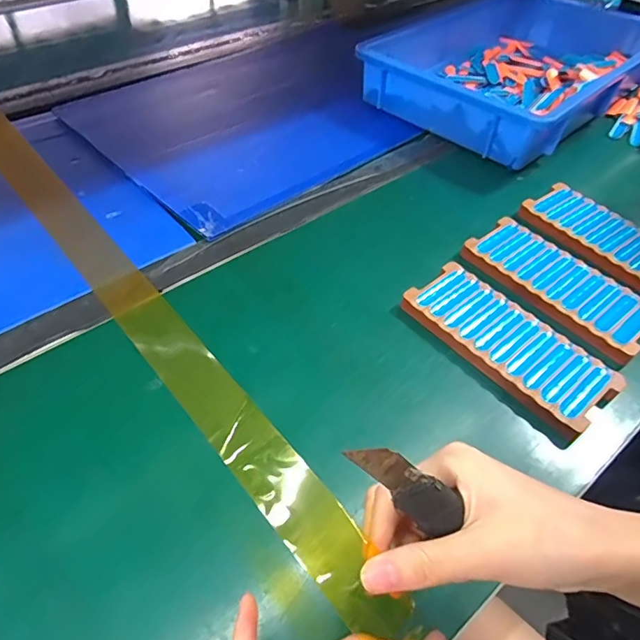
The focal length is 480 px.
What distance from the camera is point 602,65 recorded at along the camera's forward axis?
83.1 cm

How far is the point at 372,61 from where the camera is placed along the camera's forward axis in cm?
64.5

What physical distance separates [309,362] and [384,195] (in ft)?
0.836

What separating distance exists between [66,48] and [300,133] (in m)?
0.646

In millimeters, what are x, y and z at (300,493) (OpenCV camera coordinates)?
(-9, 81, 227)

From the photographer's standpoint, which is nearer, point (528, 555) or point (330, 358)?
point (528, 555)

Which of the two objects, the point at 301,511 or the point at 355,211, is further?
the point at 355,211

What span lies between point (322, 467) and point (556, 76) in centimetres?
69.0

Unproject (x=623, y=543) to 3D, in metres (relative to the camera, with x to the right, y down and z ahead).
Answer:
(0.126, 0.093, 0.209)

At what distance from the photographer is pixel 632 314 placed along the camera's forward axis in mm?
467

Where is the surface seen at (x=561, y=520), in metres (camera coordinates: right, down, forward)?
(0.099, 0.082, 0.205)

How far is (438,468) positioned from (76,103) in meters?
0.703

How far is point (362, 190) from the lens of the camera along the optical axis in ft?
1.881

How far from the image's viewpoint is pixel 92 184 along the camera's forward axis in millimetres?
551

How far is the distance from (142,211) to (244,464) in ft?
1.261

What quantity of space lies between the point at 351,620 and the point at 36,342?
0.337 m

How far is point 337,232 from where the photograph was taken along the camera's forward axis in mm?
530

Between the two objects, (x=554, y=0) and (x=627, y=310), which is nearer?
(x=627, y=310)

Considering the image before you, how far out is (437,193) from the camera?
0.575 metres

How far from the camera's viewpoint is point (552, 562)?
0.200m

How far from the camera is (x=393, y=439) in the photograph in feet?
1.225

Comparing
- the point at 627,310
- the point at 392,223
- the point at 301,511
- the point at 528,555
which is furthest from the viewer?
the point at 392,223

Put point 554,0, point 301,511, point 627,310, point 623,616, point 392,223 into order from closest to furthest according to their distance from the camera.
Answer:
point 301,511 → point 623,616 → point 627,310 → point 392,223 → point 554,0
